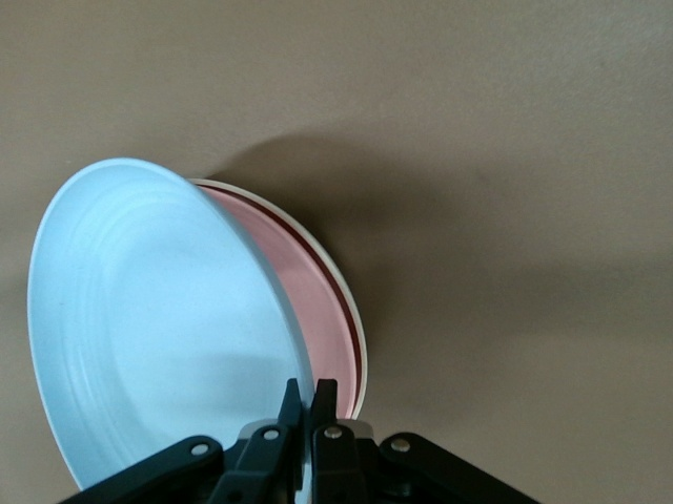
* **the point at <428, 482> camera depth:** 0.09 m
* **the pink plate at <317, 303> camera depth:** 0.20 m
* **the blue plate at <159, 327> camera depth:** 0.21 m
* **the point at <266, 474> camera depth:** 0.09 m
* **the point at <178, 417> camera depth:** 0.22 m
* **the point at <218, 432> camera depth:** 0.21 m
